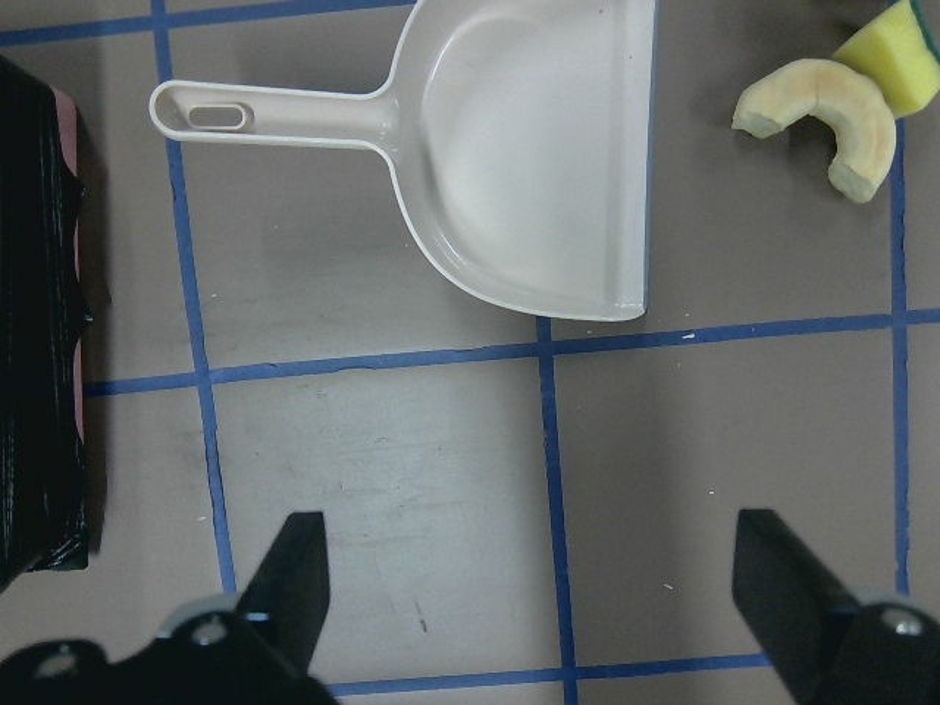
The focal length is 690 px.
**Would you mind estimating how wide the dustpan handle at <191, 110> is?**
1.2 inches

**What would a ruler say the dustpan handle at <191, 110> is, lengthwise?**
5.4 inches

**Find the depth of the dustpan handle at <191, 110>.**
14.8 inches

